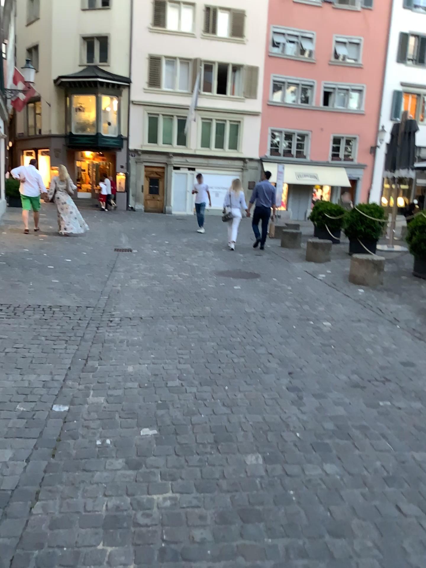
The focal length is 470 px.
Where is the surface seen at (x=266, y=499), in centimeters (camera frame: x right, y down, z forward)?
(23, 96, 204)

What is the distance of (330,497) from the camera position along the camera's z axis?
2074mm

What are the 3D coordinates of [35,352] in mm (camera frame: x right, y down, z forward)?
(-1366, 580, 3633)

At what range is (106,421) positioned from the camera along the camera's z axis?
2.66 metres

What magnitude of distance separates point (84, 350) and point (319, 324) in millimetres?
2405

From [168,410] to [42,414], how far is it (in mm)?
726

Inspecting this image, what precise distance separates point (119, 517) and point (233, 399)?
1.22m

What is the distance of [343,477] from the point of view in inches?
87.7

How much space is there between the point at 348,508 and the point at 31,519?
131cm

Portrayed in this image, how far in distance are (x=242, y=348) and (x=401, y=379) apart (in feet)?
4.15

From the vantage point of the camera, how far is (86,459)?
229 centimetres

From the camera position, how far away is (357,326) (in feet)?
16.0

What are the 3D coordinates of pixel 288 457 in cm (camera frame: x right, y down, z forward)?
(38, 90, 237)

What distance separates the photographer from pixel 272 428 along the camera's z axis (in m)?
2.65

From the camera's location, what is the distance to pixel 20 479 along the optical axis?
2.12m

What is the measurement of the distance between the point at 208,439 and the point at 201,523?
64 centimetres

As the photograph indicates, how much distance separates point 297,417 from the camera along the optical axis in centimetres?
280

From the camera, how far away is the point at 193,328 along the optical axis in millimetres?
4477
